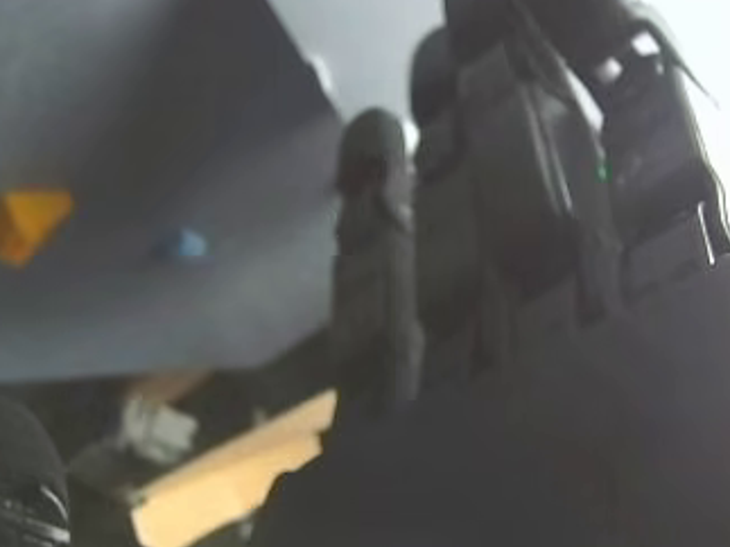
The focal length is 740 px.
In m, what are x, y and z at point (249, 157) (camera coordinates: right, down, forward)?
(-0.067, -0.068, 0.438)

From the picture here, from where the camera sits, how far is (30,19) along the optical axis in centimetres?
26.8

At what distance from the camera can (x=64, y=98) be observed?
31.5 centimetres

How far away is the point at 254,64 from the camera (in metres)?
0.359

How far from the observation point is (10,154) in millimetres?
330

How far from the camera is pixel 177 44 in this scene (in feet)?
1.040

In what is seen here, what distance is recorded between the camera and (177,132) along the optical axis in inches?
14.86

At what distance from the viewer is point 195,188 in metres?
0.440

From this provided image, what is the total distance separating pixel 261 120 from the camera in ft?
1.334

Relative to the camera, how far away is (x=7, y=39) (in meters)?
0.271
